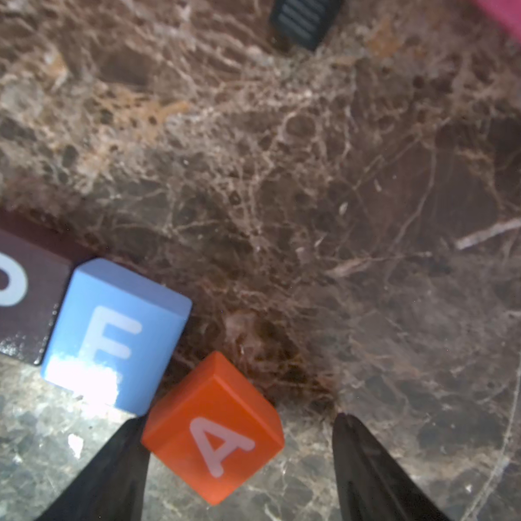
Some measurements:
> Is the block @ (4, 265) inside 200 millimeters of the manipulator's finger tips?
Yep
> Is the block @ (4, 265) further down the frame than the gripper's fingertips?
Nope
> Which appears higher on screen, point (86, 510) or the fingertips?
The fingertips
